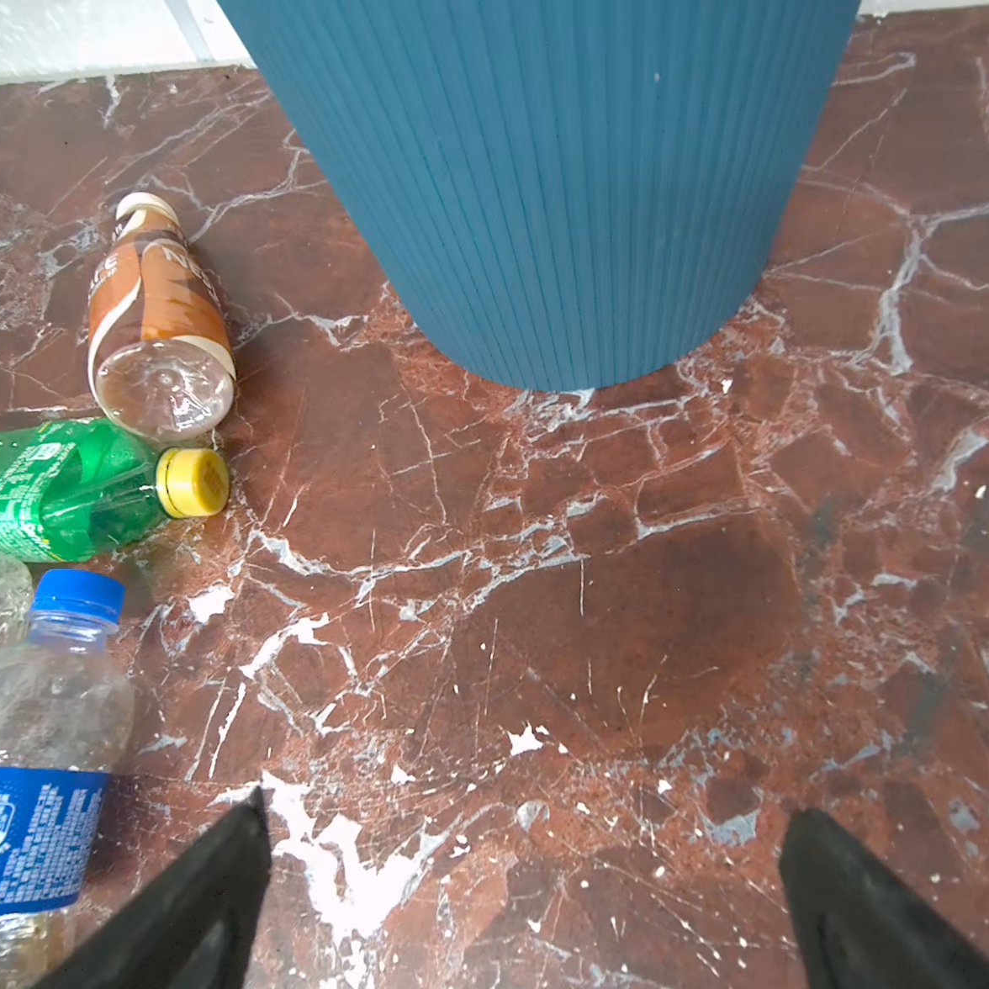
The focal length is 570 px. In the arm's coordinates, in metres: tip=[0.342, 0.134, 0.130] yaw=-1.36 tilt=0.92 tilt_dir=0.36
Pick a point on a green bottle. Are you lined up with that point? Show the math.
Green bottle: at (60, 492)
Going straight down, the gripper lands at: (578, 810)
Gap right in the image ≈ -0.218 m
Gap up in the image ≈ 0.120 m
Image right, in the arm's axes = (cos(yaw), sin(yaw)) = (cos(-1.36), sin(-1.36)) = (0.209, -0.978)
Image up, in the arm's axes = (-sin(yaw), cos(yaw)) = (0.978, 0.209)
Move = gap right * image right + gap up * image up = -0.218 * (0.209, -0.978) + 0.120 * (0.978, 0.209) = (0.072, 0.238) m
Target = tip + move = (0.342, 0.134) + (0.072, 0.238) = (0.414, 0.372) m
Distance to move = sqrt(0.072^2 + 0.238^2) = 0.249 m
Lined up (within 0.02 m)? 0.249 >= 0.02, so no
